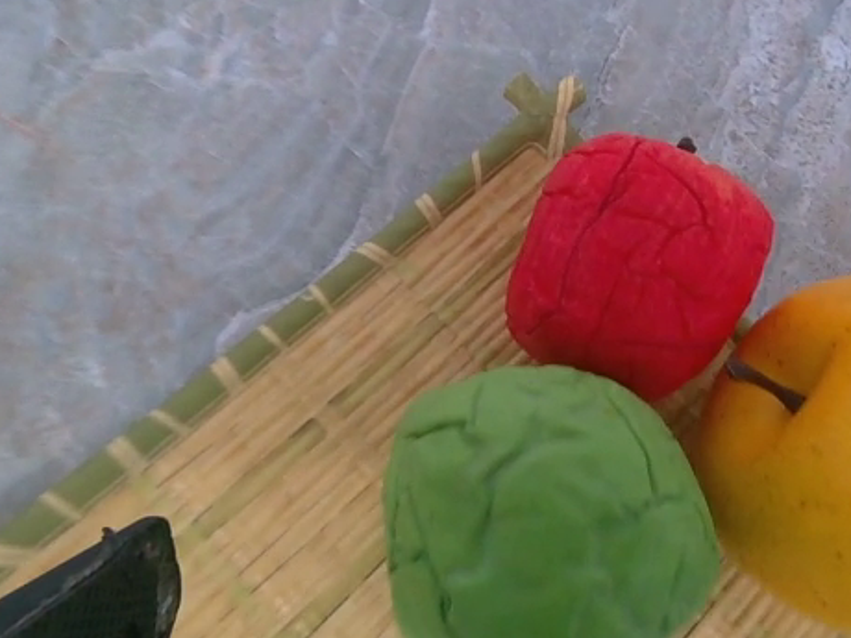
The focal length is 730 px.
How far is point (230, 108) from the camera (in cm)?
22.4
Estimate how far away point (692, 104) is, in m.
0.250
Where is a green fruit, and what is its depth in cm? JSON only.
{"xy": [544, 522], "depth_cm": 12.4}
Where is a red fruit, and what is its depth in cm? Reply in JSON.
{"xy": [639, 263], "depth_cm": 15.4}
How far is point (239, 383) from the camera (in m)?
0.185
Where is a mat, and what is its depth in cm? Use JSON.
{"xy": [276, 457], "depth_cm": 18.2}
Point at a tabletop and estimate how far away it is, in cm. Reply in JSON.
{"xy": [184, 87], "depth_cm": 22.4}
